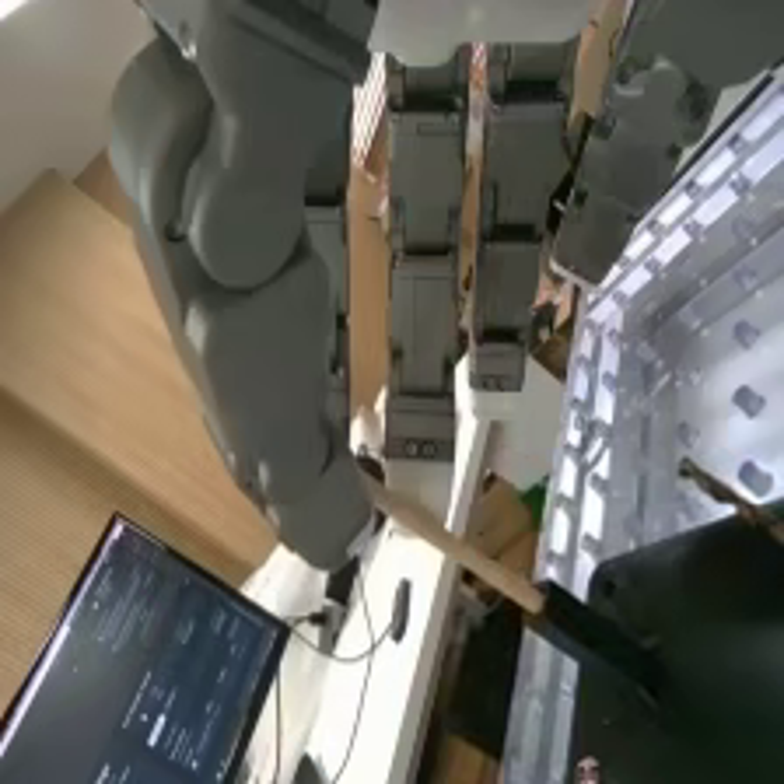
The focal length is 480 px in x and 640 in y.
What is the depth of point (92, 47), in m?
2.377
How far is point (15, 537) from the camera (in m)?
2.176
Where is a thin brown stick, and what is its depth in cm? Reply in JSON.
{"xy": [733, 495], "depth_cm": 8.8}
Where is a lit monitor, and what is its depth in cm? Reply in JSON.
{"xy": [141, 656], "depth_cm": 72.8}
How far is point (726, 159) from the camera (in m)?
0.240
